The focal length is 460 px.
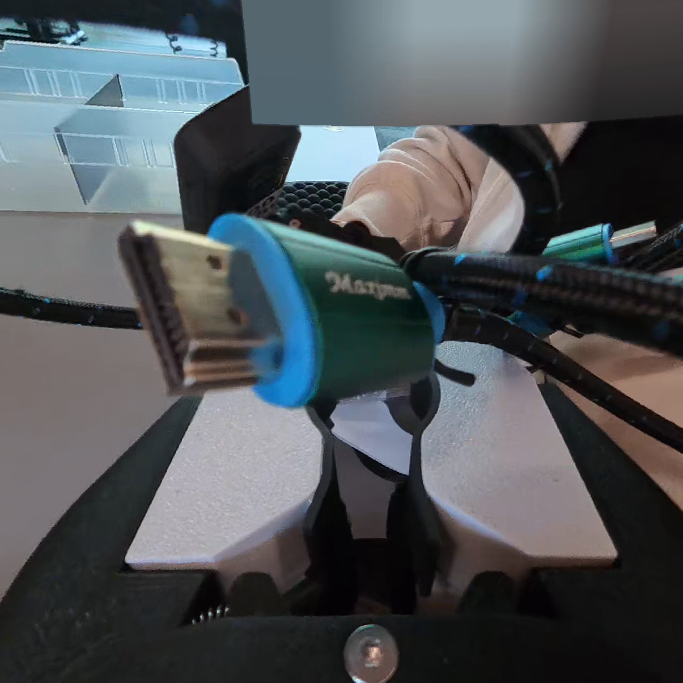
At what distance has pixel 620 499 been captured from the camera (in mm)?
67

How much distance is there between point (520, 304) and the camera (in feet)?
0.243

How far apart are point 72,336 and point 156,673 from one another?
337 millimetres

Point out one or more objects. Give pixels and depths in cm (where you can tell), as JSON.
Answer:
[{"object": "loose green plug", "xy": [350, 315], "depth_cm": 6.4}, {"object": "clear divided tray", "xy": [8, 127]}]

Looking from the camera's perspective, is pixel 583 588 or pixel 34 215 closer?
pixel 583 588

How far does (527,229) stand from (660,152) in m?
0.172

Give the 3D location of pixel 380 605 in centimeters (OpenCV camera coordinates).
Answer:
(1.8, 11.4, 19.8)

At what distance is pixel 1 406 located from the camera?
0.291m

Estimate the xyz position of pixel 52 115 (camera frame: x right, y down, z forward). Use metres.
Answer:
(-0.238, -0.189, 0.402)

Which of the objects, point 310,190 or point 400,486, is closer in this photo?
point 400,486

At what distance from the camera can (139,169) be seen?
0.445 meters

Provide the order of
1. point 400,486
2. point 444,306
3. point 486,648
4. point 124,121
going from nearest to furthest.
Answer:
point 486,648, point 444,306, point 400,486, point 124,121

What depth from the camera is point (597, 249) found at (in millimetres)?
112

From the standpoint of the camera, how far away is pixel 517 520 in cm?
6.6

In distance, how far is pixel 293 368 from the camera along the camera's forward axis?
0.197 feet

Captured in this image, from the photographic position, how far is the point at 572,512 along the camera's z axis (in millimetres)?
66

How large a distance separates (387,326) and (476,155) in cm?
31.7

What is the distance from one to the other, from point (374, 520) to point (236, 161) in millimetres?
186
